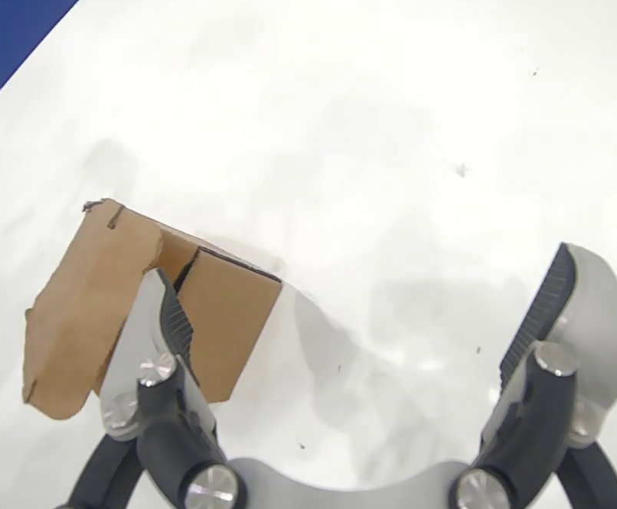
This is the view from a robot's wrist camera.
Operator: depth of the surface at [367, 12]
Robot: 0.282m
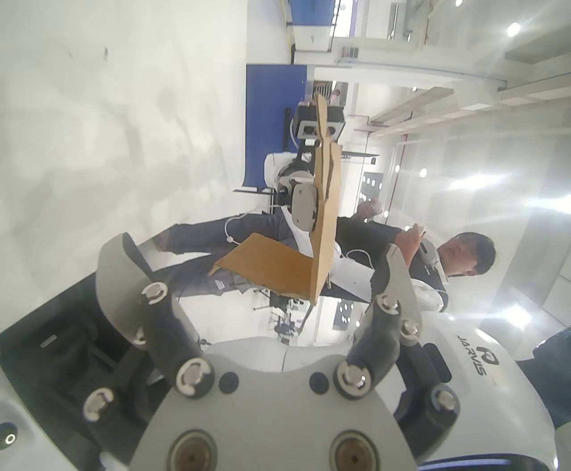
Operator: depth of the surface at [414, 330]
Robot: 0.079m
